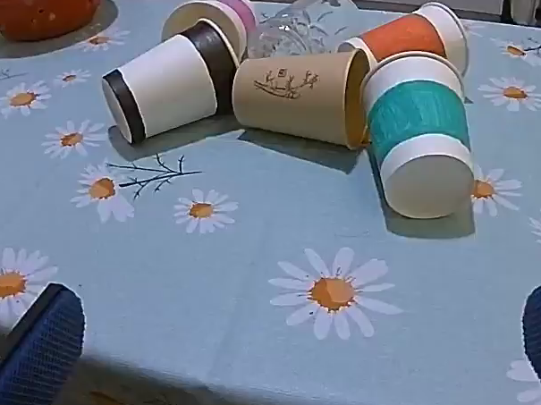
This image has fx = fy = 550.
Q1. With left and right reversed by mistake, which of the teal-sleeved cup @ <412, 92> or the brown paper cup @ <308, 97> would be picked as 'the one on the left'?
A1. the teal-sleeved cup

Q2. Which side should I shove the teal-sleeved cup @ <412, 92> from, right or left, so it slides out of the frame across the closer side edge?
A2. left

